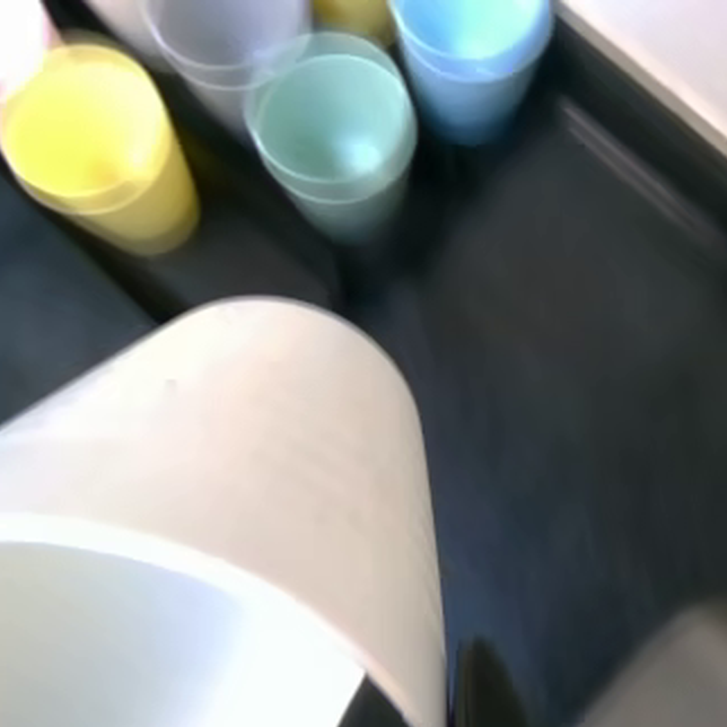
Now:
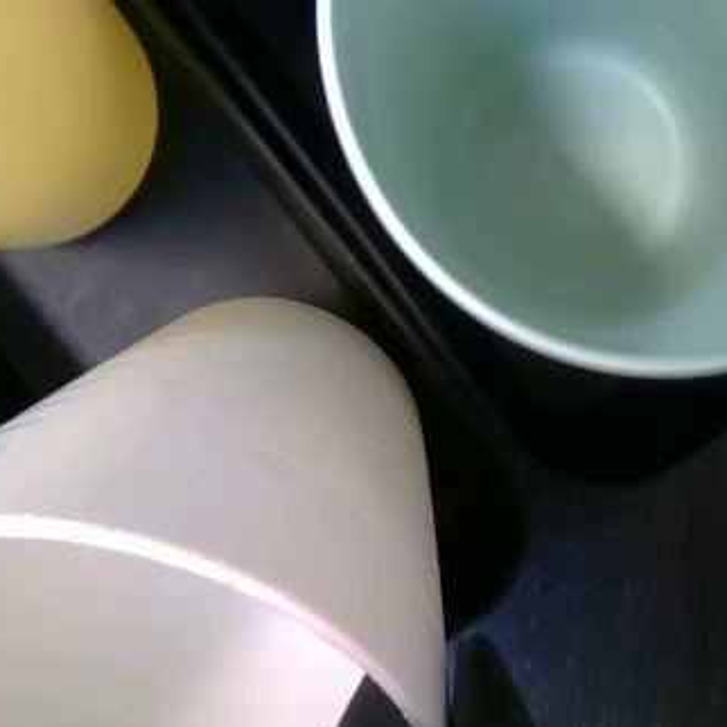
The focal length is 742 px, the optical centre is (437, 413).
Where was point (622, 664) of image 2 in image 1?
[393, 352]
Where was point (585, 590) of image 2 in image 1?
[371, 323]
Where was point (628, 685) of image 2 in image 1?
[398, 361]
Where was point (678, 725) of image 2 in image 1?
[423, 375]
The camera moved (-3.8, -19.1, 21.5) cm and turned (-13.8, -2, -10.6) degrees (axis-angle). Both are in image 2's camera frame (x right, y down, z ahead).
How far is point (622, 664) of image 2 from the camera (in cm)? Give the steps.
In image 1: (393, 352)
Lens distortion: small
Corrected for the turn = (393, 352) rotated by (13.8, 2, 10.6) degrees = (447, 161)
Parallax in y = 161 - 664 = -503 px
Pixels from centre = 161 - 413 = -252 px
Depth = (focal length × move down - pixels from centre × move ahead) / parallax = (742 × (-19.1) - (-252) × 21.5) / (-503) = (-14172.2 - (-5418)) / (-503) = -8754.2 / (-503) = 17.4 cm
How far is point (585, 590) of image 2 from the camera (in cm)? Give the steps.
In image 1: (371, 323)
Lens distortion: small
Corrected for the turn = (371, 323) rotated by (13.8, 2, 10.6) degrees = (430, 125)
Parallax in y = 125 - 590 = -465 px
Pixels from centre = 125 - 413 = -288 px
Depth = (focal length × move down - pixels from centre × move ahead) / parallax = (742 × (-19.1) - (-288) × 21.5) / (-465) = (-14172.2 - (-6192)) / (-465) = -7980.2 / (-465) = 17.2 cm
